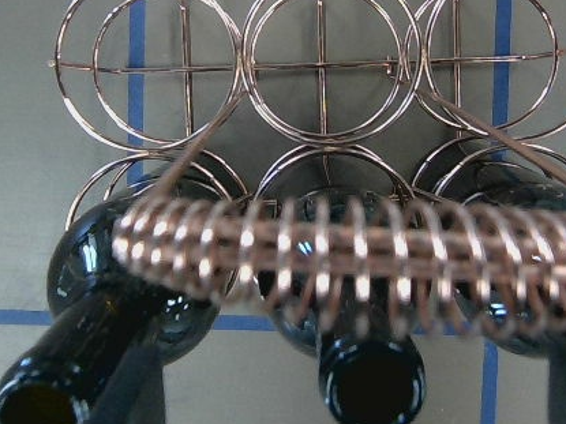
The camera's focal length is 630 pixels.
Prompt: Estimate the left/right move needed to align the gripper with the bottle at (105, 310). Use millimetres.
Response: left: 73 mm

Prompt: Quick check: fingertips to the bottle at (105, 310), along the approach axis, how far? Use millimetres.
Response: 33 mm

